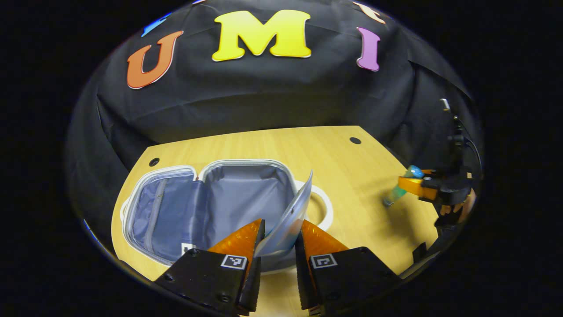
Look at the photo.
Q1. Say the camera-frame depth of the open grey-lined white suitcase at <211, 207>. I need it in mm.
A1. about 256 millimeters

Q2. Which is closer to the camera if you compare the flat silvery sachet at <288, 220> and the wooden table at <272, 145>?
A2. the flat silvery sachet

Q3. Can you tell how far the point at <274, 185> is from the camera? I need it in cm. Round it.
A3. about 31 centimeters

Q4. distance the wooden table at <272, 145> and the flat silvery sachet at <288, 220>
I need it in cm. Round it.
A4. about 38 centimeters

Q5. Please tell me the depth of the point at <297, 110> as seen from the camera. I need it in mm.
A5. about 495 millimeters

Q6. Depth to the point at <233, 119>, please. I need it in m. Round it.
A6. about 0.46 meters

